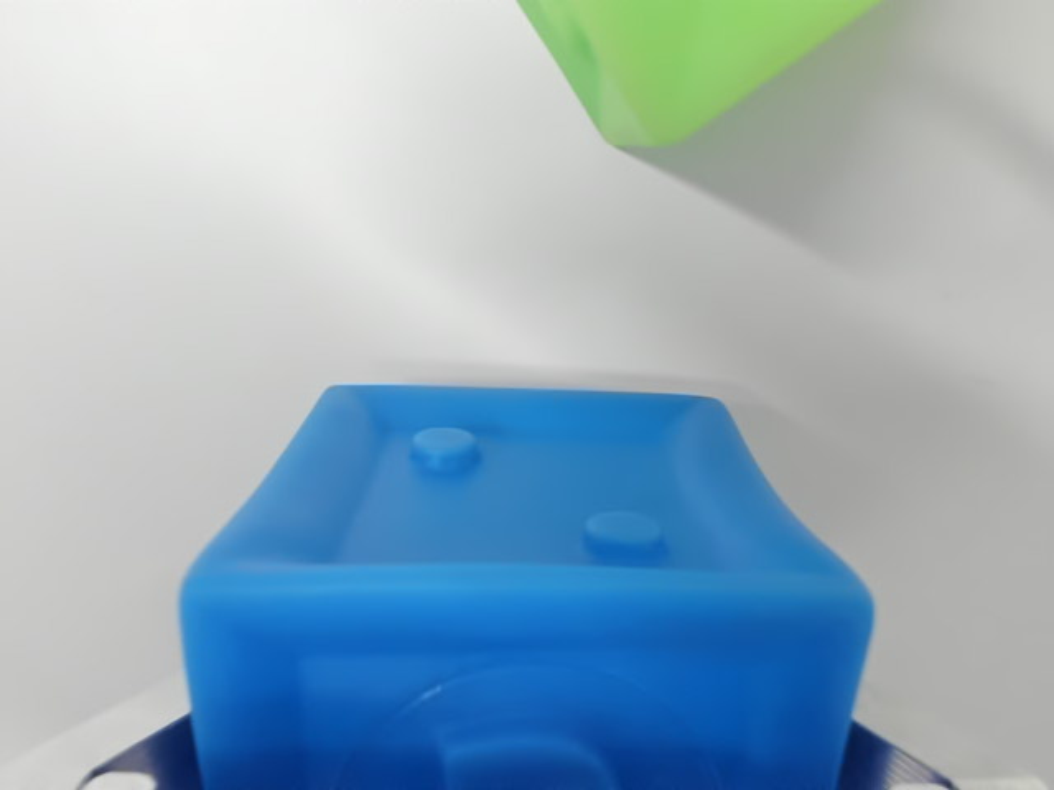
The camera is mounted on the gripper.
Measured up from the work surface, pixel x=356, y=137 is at 0.0 centimetres.
